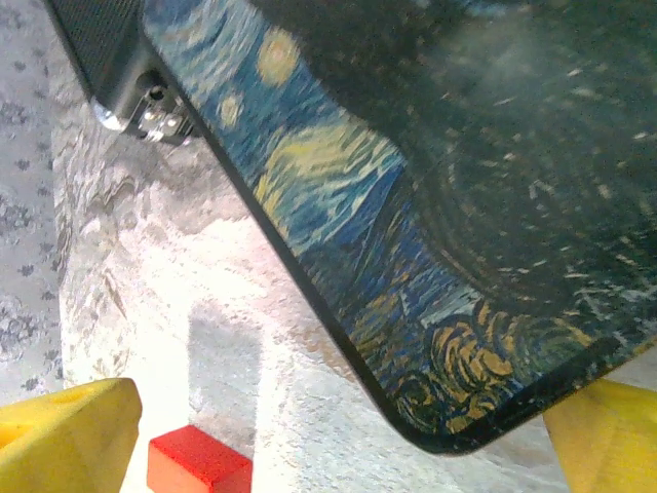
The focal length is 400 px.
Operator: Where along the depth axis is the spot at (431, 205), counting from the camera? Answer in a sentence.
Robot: In camera coordinates, the spot at (431, 205) has a depth of 81 mm.
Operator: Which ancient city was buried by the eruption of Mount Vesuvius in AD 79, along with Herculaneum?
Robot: Pompeii
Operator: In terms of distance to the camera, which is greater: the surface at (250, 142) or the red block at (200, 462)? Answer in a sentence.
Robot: From the camera's viewpoint, the farther of the surface at (250, 142) and the red block at (200, 462) is the red block at (200, 462).
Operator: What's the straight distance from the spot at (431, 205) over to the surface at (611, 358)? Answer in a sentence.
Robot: Taking depth into account, the spot at (431, 205) and the surface at (611, 358) are 39 mm apart.
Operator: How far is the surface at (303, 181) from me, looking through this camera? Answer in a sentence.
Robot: From the lens, the surface at (303, 181) is about 100 mm away.
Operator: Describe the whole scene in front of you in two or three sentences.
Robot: A large, dark-edged flat object decorated with a swirling blue and yellow night-sky painting fills much of the view, with a metal fitting near its upper left side. Below it is a pale, shiny, textured surface with a small red block on it, and a grey patterned surface runs along the left. Yellow gripper fingers show at the lower left and lower right.
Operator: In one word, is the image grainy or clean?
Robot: Grainy
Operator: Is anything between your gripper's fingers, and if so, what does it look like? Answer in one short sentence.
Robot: A dark, flat object with a swirling painted design is in view between my fingers, though I can't tell whether they are touching it.
